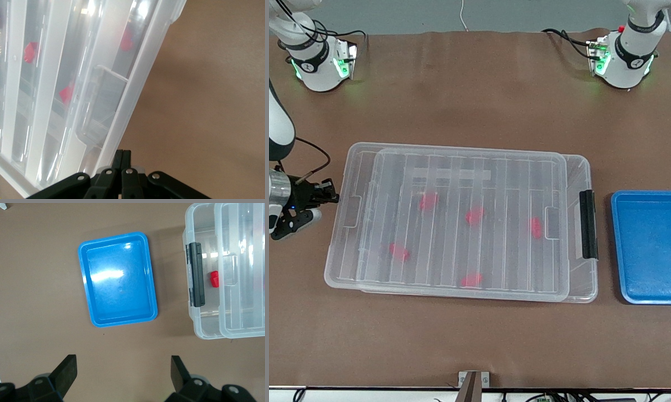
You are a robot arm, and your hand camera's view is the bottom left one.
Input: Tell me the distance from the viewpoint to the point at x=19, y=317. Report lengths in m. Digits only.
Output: 0.684
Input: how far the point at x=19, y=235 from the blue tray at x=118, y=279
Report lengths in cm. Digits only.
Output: 43.1
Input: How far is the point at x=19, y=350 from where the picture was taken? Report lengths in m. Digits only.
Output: 0.708
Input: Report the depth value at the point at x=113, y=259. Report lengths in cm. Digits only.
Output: 62.1
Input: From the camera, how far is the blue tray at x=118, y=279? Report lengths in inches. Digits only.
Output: 24.8
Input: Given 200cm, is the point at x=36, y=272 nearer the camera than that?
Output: Yes
